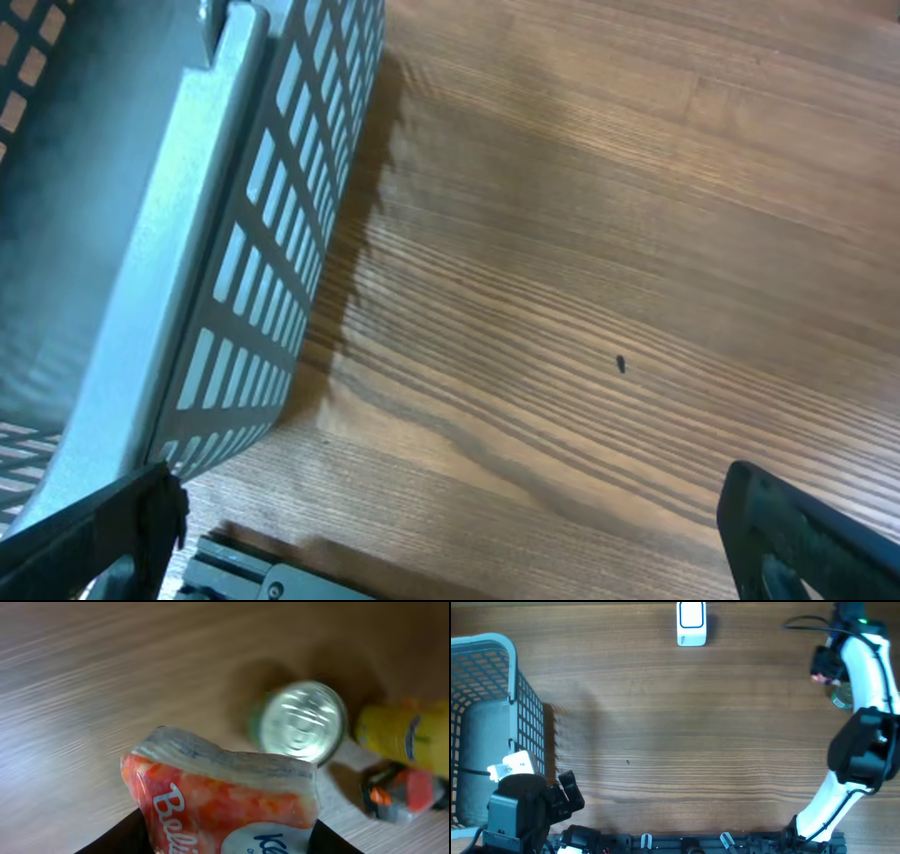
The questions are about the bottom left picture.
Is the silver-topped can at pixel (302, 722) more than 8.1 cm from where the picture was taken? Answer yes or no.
Yes.
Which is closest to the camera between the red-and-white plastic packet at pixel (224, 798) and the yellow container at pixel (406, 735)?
The red-and-white plastic packet.
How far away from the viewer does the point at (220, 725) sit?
20 cm.
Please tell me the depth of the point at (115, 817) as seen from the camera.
20 cm.
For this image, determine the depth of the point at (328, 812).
25 cm.
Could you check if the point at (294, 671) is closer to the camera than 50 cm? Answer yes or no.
Yes.
